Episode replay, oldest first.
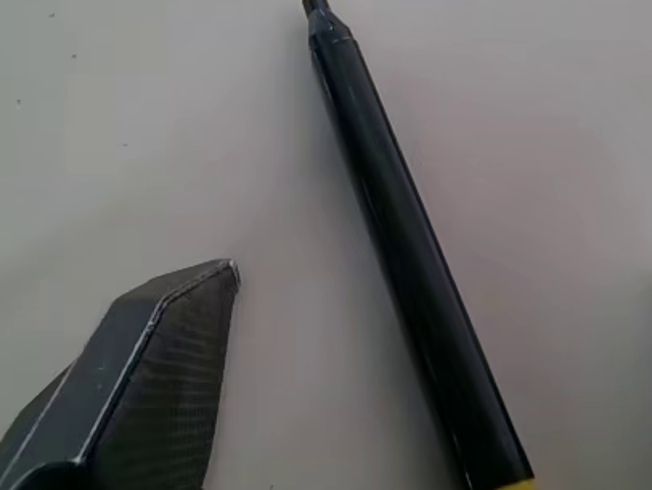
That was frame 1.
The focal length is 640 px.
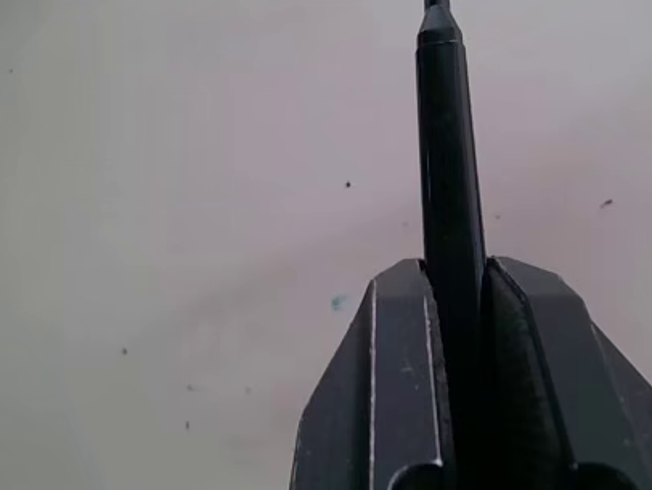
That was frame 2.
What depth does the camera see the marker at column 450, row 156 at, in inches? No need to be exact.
Roughly 4 inches from the viewpoint.
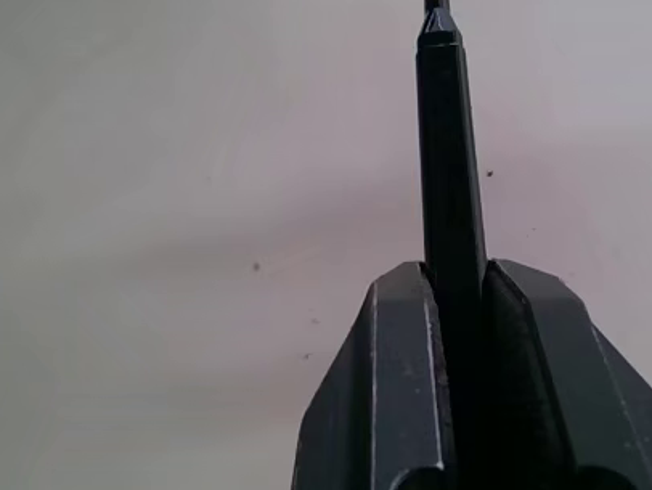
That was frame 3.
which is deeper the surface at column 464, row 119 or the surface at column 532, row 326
It would be the surface at column 464, row 119.
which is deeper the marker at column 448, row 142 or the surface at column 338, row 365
My answer is the marker at column 448, row 142.
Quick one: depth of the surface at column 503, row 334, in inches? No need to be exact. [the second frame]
Approximately 3 inches.
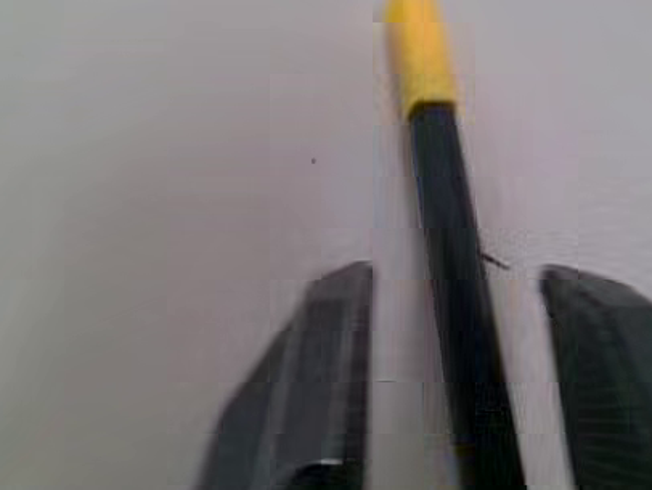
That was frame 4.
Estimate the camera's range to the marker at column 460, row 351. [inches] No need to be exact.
The camera is 4 inches from the marker at column 460, row 351.
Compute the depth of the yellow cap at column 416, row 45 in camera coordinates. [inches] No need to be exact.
The yellow cap at column 416, row 45 sits about 5 inches away.
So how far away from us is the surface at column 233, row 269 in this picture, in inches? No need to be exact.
Around 5 inches.
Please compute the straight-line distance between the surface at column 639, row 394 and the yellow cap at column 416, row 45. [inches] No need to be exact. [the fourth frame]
About 4 inches.
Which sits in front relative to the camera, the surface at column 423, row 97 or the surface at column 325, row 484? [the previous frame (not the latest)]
The surface at column 325, row 484, by the look of it.
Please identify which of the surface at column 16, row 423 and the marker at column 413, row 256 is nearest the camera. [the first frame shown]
The surface at column 16, row 423.
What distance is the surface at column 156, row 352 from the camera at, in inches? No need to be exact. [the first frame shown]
Roughly 3 inches from the viewpoint.
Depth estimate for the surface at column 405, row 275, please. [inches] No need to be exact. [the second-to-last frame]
The camera is 4 inches from the surface at column 405, row 275.
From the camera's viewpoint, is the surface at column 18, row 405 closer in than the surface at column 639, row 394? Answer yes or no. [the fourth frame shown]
No
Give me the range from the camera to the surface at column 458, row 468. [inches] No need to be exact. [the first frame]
Estimated at 4 inches.
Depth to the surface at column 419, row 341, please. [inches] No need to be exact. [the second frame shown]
Looks like 3 inches.
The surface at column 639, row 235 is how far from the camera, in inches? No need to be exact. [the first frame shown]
Close to 4 inches.
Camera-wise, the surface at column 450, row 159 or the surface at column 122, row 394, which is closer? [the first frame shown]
the surface at column 122, row 394
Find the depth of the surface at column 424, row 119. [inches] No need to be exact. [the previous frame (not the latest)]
Approximately 4 inches.
